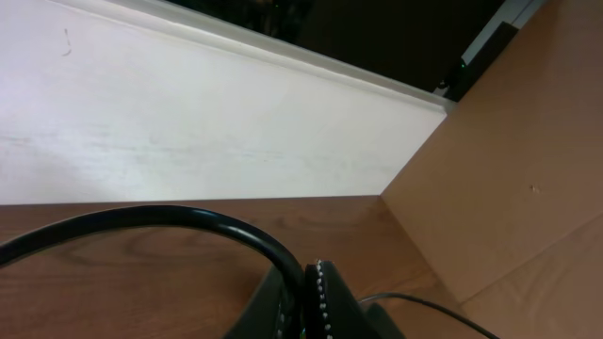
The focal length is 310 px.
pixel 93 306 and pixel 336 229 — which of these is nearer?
pixel 93 306

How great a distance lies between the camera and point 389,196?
1.07 meters

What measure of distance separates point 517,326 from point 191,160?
34.29 inches

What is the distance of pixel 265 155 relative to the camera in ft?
2.25

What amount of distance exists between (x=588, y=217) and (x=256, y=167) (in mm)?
726

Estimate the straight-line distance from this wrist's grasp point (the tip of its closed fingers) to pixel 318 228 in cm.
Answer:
73.6

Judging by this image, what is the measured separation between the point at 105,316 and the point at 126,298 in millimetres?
37

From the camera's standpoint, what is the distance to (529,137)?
73.3cm

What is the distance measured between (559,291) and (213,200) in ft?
2.69

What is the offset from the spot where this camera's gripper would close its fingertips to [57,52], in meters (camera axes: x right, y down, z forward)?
(-0.308, -0.182, 0.284)

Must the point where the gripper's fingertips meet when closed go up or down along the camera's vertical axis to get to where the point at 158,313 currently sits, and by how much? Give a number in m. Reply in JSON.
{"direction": "down", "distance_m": 0.196}

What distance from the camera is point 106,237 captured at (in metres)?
0.54

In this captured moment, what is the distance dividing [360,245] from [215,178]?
44.0 cm

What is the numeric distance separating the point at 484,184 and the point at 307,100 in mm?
546

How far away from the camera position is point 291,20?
21.92 inches

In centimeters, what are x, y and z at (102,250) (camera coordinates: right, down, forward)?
(-34.2, 13.7, 51.5)

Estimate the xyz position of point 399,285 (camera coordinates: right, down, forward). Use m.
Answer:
(0.255, 0.307, 0.808)

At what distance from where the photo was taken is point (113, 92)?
44.4 cm

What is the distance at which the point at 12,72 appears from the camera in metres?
0.38

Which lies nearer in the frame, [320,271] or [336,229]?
[320,271]

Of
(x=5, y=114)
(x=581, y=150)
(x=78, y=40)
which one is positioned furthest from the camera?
(x=581, y=150)

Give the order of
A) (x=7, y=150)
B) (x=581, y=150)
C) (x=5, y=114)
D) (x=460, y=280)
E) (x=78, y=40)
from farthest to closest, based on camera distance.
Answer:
(x=460, y=280) → (x=581, y=150) → (x=7, y=150) → (x=5, y=114) → (x=78, y=40)

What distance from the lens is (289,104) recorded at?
61.3 centimetres

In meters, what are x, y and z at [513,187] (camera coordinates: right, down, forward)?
(0.526, 0.044, 0.759)

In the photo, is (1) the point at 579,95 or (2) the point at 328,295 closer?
(2) the point at 328,295

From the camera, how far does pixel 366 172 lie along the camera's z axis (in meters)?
0.95

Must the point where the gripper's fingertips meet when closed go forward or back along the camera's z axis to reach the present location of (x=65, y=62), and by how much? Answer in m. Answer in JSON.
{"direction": "forward", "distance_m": 0.296}
